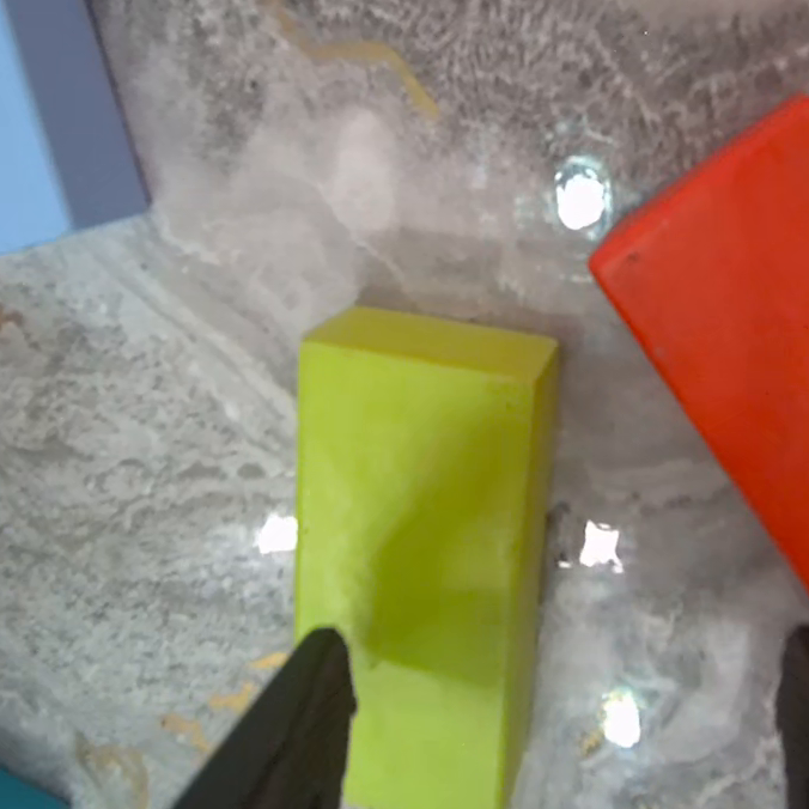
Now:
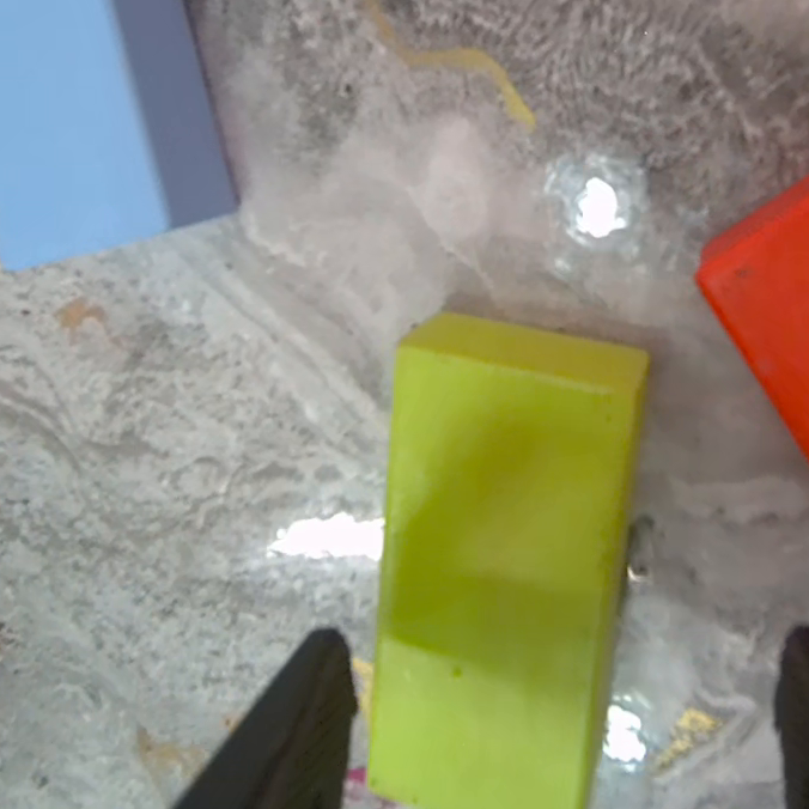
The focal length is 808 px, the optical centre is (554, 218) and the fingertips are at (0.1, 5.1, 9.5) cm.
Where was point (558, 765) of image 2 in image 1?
[478, 751]
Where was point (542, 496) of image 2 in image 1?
[453, 487]
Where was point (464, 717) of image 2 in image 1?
[386, 708]
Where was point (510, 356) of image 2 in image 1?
[416, 349]
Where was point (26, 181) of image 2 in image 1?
out of view
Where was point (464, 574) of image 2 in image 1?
[379, 567]
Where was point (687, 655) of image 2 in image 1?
[609, 638]
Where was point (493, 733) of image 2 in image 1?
[413, 723]
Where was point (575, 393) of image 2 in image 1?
[480, 384]
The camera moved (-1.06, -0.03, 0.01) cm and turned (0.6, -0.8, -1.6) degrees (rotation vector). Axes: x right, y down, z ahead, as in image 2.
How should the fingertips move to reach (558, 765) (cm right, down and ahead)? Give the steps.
Same point in image 1: (478, 751)
Lens distortion: small
Without the rotation = (478, 751) rotated by (-0.6, 0.8, 1.6) degrees = (474, 760)
Shift in x = 474 - 558 = -84 px
Pixels from centre = 474 - 554 = -80 px
Depth = (focal length * move right - pixels from centre * move ahead) / shift = (808 * (-1.06) - (-80) * 0.01) / (-84) = (-856.48 - (-0.8)) / (-84) = -855.68 / (-84) = 10.2 cm
Right of the camera ~ 0.0 cm
Down from the camera ~ 6.5 cm
Offset = (right, down, depth) - fingertips = (0.0, 6.5, 10.2) - (0.1, 5.1, 9.5) = (-0.1, 1.4, 0.7) cm
Between the fingers? maybe
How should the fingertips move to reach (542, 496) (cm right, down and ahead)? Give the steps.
Same point in image 1: (453, 487)
Lens distortion: small
Without the rotation = (453, 487) rotated by (-0.6, 0.8, 1.6) degrees = (457, 493)
Shift in x = 457 - 542 = -85 px
Pixels from centre = 457 - 554 = -97 px
Depth = (focal length * move right - pixels from centre * move ahead) / shift = (808 * (-1.06) - (-97) * 0.01) / (-85) = (-856.48 - (-0.97)) / (-85) = -855.51 / (-85) = 10.1 cm
Right of the camera ~ -0.1 cm
Down from the camera ~ 3.2 cm
Offset = (right, down, depth) - fingertips = (-0.1, 3.2, 10.1) - (0.1, 5.1, 9.5) = (-0.2, -1.9, 0.6) cm
Between the fingers? maybe
